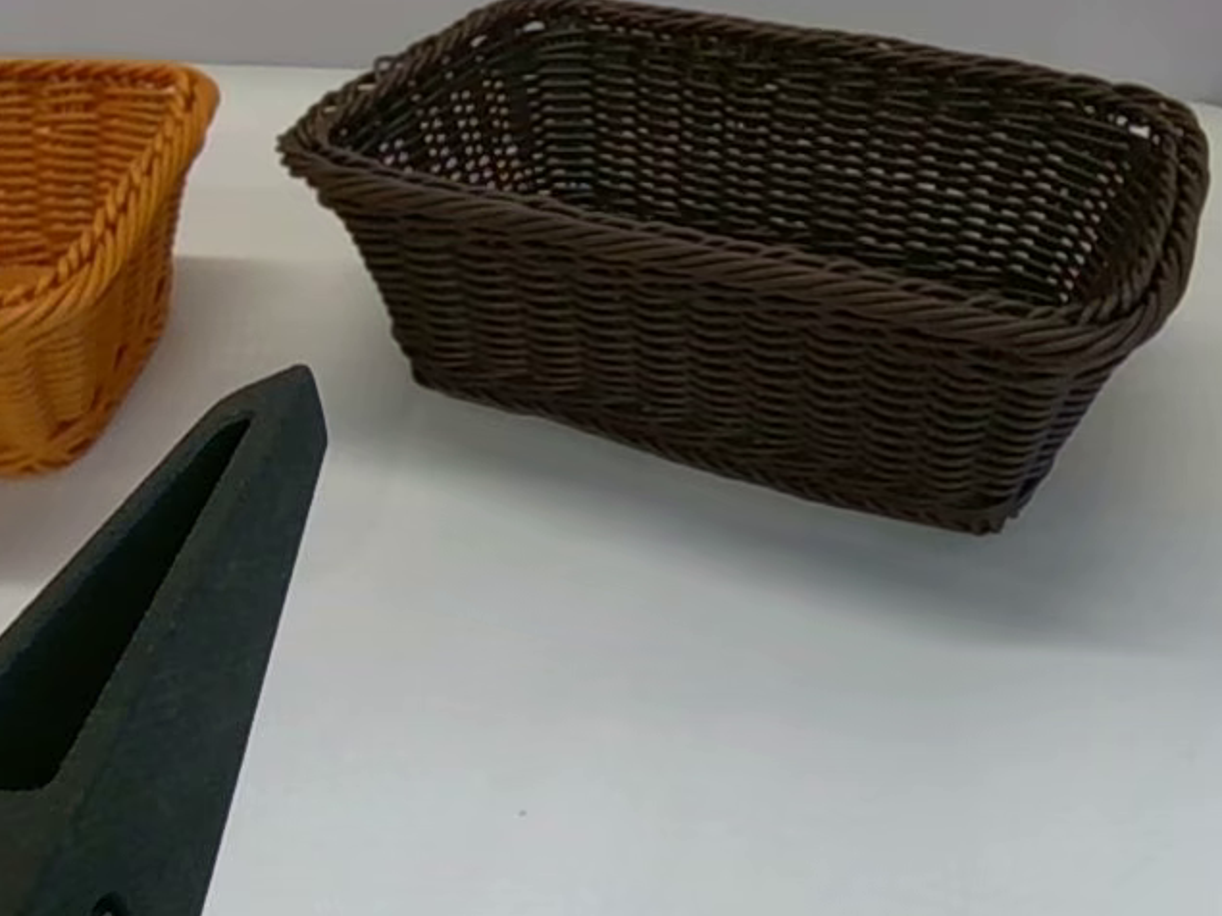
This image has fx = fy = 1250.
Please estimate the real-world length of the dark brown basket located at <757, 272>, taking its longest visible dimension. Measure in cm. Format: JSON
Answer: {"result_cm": 26.6}
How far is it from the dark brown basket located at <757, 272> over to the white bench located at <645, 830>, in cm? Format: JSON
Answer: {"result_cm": 14.8}
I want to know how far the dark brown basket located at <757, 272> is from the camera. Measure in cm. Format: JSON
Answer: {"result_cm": 33.7}
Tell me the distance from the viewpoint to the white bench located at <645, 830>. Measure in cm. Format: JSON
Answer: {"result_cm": 30.3}
